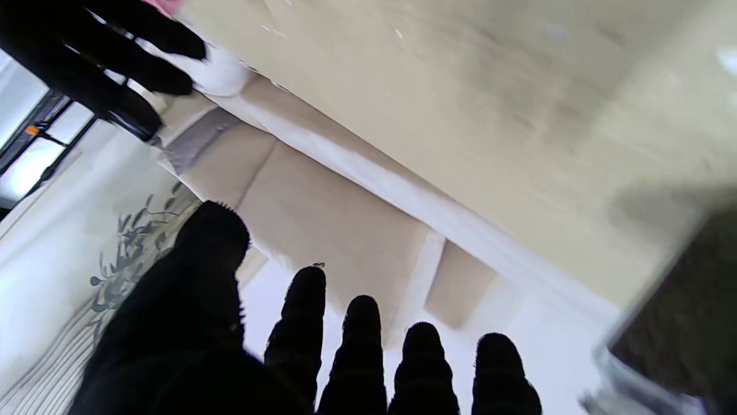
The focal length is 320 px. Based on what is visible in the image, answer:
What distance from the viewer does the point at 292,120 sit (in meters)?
0.706

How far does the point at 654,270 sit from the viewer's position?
0.980 ft

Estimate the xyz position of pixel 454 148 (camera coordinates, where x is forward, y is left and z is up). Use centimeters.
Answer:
(39.4, -12.2, 8.1)

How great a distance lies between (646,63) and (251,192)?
2.013 ft

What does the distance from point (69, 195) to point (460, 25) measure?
1.085 m

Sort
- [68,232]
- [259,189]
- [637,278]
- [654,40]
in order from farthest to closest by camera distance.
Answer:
[68,232] → [259,189] → [637,278] → [654,40]

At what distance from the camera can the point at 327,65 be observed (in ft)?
1.497

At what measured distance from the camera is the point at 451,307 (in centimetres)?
48.0

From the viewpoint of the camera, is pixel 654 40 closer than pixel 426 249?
Yes

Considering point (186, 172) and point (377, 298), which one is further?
point (186, 172)

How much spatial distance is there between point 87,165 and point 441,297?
101.7cm

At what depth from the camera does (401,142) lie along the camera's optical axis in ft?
1.648

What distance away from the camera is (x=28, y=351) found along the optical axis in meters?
0.684

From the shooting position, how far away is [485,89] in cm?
26.2

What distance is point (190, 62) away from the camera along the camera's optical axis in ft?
3.126

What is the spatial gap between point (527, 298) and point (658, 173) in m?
0.307

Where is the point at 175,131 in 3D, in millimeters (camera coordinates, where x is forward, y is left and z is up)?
(858, 494, 223)

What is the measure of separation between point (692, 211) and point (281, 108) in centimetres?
70.5

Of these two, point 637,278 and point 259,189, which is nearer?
point 637,278

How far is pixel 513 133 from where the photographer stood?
28.1 cm

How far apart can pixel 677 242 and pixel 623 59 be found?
17.6 cm

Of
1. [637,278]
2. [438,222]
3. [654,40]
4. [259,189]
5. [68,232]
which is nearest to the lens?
[654,40]

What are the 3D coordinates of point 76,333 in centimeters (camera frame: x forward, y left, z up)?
(65.9, 59.4, -25.5)
